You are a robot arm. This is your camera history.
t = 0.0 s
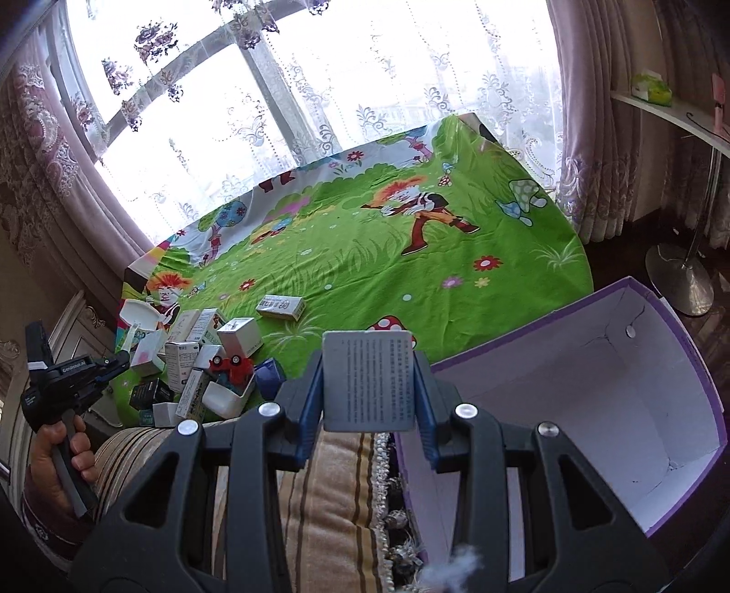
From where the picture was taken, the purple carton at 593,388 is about 248 millimetres away.
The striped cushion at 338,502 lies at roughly 145 millimetres from the camera.
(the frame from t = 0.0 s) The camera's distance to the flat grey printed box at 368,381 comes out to 100 millimetres.
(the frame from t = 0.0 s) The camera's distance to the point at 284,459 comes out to 64 millimetres.
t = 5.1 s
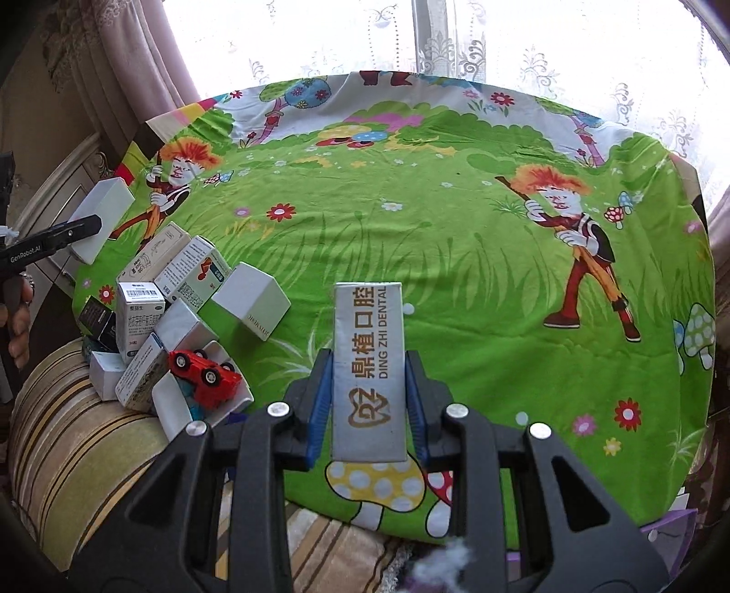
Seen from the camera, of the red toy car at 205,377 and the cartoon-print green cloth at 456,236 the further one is the cartoon-print green cloth.
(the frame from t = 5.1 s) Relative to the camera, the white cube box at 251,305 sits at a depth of 188 millimetres.
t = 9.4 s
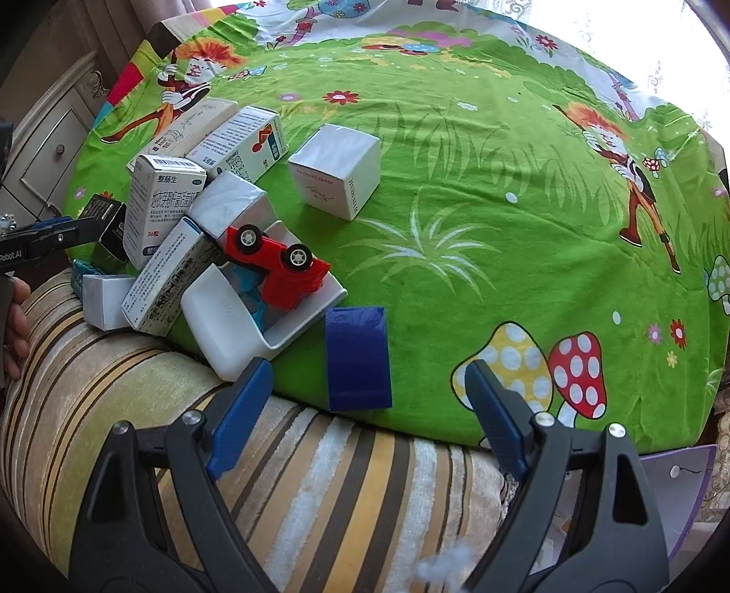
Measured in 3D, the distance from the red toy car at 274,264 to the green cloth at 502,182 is 173 millimetres.
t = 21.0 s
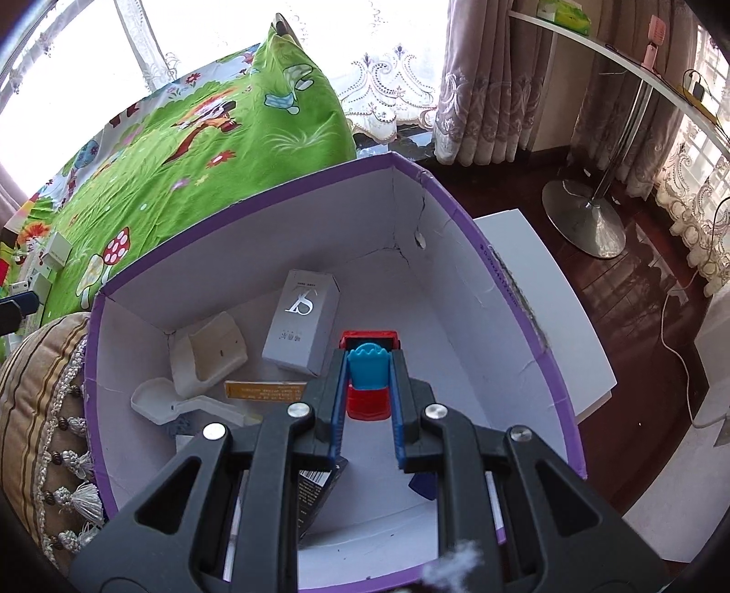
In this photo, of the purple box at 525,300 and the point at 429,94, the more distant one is the point at 429,94.
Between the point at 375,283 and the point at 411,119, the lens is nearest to the point at 375,283.
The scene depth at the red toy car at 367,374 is 116 millimetres.
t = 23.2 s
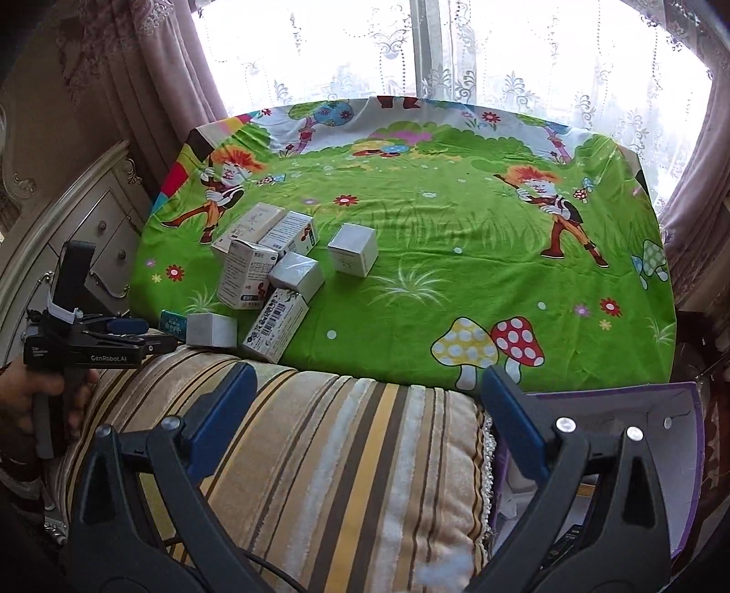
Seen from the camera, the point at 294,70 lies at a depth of 604 millimetres.
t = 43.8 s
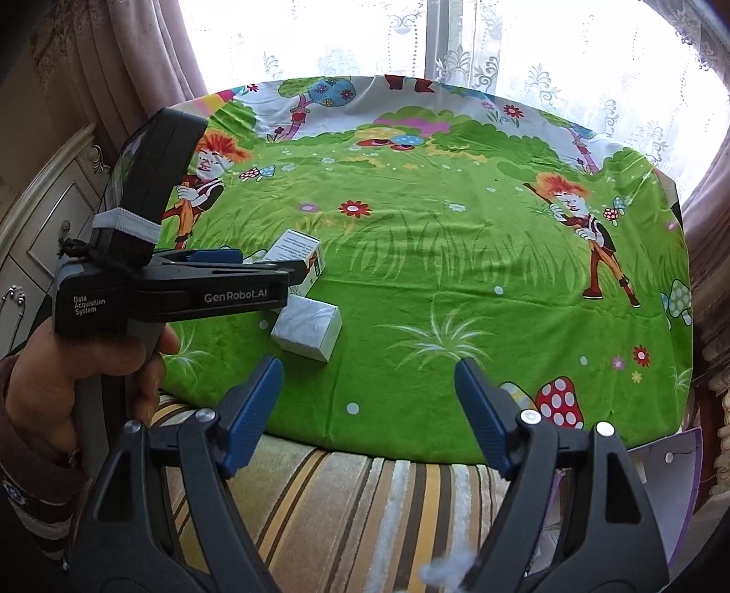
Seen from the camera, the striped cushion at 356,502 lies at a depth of 138 millimetres.
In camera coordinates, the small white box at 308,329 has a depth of 212 millimetres.
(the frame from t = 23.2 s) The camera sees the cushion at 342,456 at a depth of 147 millimetres.
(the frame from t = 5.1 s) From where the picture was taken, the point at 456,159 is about 341 millimetres away.
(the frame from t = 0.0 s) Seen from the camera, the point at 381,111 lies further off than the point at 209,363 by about 381 millimetres.
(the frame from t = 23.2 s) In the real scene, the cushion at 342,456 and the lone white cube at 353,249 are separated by 201 millimetres, point to point.
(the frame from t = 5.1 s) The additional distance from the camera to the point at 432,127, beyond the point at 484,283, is 170 millimetres.
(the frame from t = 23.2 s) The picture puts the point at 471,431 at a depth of 185 millimetres.
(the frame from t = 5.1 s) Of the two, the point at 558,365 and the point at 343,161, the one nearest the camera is the point at 558,365.
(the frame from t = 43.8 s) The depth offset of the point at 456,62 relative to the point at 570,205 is 110 millimetres.
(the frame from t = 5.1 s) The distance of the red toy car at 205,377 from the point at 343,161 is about 316 millimetres.
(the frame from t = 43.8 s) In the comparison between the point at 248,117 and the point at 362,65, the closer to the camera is the point at 248,117.
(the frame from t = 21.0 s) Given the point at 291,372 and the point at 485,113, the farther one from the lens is the point at 485,113.
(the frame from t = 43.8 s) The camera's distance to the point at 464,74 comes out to 472 millimetres.
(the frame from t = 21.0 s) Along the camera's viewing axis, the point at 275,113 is 257 millimetres out.
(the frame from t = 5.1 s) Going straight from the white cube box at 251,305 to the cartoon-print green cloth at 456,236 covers 191 millimetres.
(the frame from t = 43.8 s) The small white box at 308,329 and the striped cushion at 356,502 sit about 133 millimetres from each other.
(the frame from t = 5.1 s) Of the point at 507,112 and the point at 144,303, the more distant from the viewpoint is the point at 507,112.
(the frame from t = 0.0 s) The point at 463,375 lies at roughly 263 millimetres from the camera.
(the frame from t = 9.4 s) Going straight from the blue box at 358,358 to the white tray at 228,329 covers 67 millimetres.
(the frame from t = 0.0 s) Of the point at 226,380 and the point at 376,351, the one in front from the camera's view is the point at 376,351.
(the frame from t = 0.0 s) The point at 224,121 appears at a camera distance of 646 millimetres.
